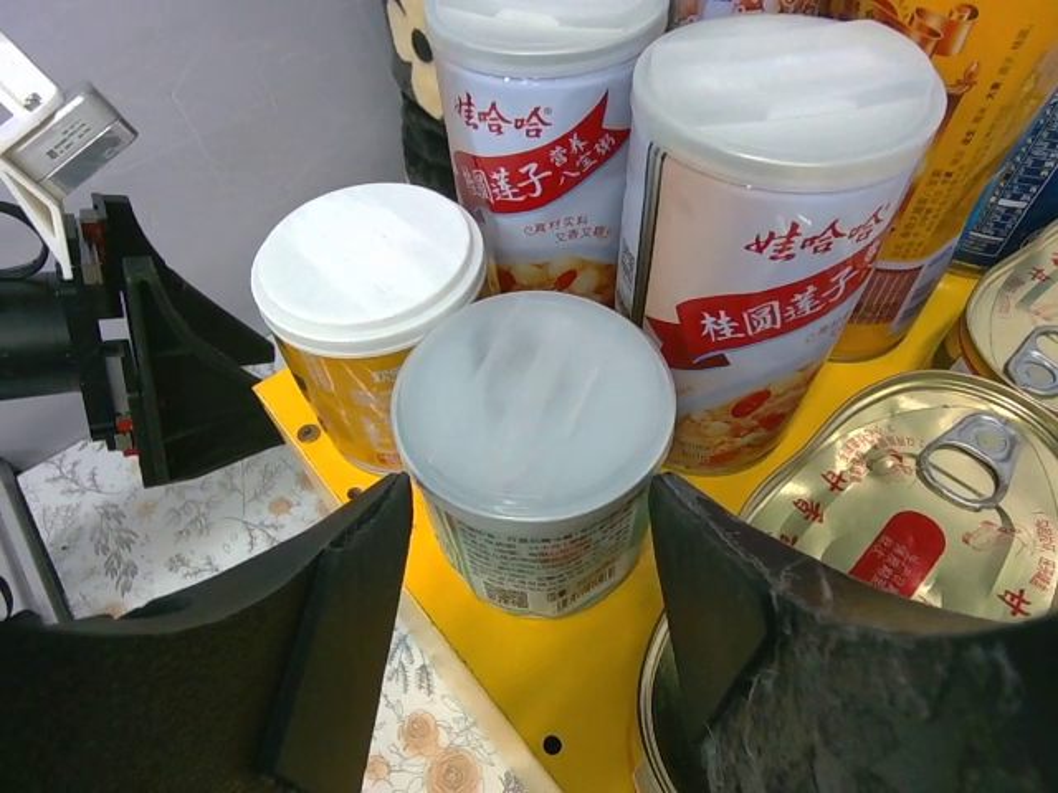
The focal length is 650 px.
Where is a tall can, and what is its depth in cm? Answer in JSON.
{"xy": [784, 128], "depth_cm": 13.0}
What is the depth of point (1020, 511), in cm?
16.2
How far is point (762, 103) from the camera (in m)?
0.133
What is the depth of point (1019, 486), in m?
0.166
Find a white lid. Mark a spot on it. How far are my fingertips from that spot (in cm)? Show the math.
Where the fingertips would meet: at (531, 485), depth ≈ 14.9 cm
White lid: at (354, 276), depth ≈ 17.5 cm
Forward = object depth - fingertip depth = 17.5 - 14.9 = 2.6 cm
Right of the fingertips ≈ -4.8 cm
Down from the fingertips ≈ -5.3 cm
Distance = √(forward² + right² + down²) = √(2.6² + (-4.8)² + (-5.3)²) = 7.6 cm
